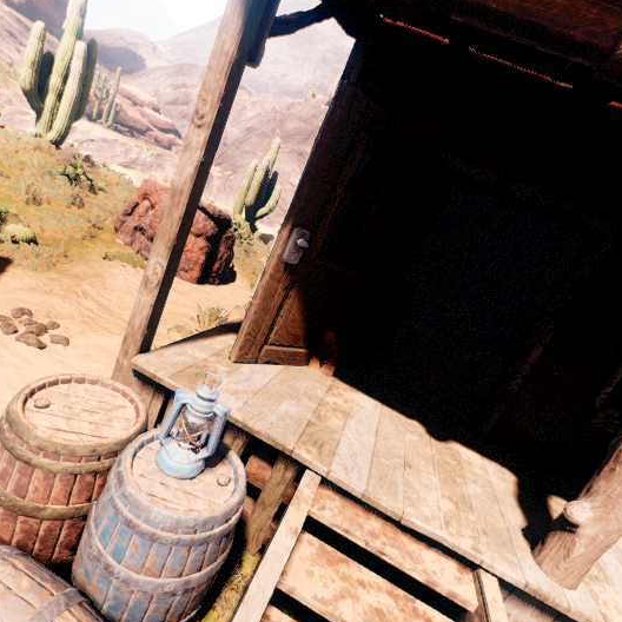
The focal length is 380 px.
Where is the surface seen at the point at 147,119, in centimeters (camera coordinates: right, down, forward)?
(-1850, -2157, 4359)

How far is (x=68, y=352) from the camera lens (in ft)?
12.3

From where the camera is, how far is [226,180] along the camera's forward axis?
1329 inches

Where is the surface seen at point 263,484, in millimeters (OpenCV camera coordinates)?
(-329, 1197, 2534)

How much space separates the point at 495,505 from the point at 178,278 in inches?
252

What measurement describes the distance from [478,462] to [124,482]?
9.46 feet

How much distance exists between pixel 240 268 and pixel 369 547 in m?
8.56

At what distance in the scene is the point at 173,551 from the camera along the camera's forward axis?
61.1 inches

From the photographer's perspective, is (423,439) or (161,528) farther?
(423,439)

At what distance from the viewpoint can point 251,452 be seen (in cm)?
267

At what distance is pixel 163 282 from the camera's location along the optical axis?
255 centimetres

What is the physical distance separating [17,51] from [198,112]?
53251mm

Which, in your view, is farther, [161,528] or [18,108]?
[18,108]

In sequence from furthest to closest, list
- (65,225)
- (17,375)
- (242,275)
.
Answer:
(242,275) > (65,225) > (17,375)

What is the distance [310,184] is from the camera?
2729 millimetres

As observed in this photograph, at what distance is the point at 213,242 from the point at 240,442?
235 inches

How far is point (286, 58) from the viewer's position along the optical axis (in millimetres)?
75788

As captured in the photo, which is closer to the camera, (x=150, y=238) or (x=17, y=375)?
(x=17, y=375)

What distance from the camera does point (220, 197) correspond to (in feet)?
107

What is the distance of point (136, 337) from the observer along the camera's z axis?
2.62 metres

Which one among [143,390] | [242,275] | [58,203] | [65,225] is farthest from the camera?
[242,275]

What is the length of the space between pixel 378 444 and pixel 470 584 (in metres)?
1.00

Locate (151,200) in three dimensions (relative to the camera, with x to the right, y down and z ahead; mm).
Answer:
(-3077, -2105, 7341)
